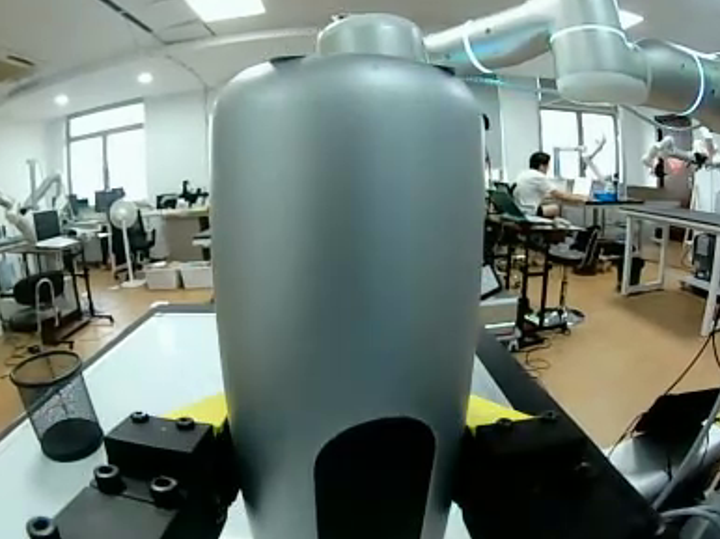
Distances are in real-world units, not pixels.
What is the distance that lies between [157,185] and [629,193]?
6483 mm

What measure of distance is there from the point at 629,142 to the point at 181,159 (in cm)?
660.8

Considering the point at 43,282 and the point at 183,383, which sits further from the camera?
the point at 43,282

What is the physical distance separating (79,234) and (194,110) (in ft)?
10.54

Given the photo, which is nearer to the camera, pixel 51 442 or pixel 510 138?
pixel 51 442

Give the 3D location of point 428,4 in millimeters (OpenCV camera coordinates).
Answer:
(651, -2447, 3027)

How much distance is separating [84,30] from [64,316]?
259.0 cm

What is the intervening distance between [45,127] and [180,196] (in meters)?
3.17

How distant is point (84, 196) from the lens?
16.595ft

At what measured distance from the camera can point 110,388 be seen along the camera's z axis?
0.45 m

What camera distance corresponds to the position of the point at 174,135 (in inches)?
197.78

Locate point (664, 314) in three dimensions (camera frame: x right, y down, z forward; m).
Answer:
(2.339, 0.377, 2.350)

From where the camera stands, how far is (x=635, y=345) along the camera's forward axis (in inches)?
77.81

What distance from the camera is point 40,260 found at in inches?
93.97

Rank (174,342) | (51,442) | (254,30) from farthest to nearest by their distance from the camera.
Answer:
(254,30) > (174,342) > (51,442)

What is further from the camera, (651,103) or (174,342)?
(174,342)

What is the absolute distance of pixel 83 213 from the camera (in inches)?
196.67

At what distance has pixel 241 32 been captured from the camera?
3.37m

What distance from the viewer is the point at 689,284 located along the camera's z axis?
2.88 m

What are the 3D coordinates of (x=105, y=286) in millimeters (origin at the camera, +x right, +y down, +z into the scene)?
(-2954, 231, 3907)

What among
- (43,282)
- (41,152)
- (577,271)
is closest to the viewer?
(43,282)

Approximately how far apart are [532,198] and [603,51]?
334.9 cm

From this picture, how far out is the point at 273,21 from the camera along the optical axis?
3225 millimetres
